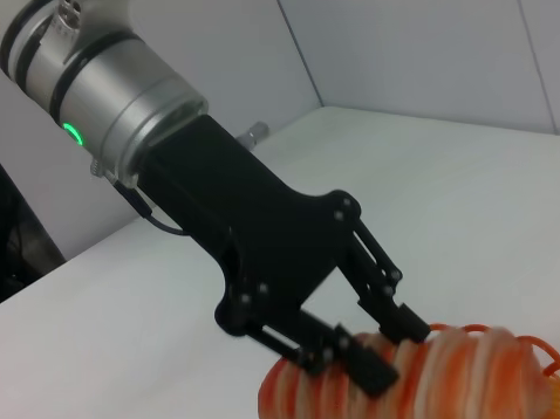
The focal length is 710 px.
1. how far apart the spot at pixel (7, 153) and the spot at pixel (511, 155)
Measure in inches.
22.6 inches.
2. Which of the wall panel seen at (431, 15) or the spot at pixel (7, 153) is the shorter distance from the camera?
The wall panel seen at (431, 15).
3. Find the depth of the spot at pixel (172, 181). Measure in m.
0.280 metres.
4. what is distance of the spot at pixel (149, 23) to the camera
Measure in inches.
34.8 inches.
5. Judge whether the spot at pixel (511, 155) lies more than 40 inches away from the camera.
No.
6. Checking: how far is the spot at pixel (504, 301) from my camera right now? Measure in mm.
468 millimetres.
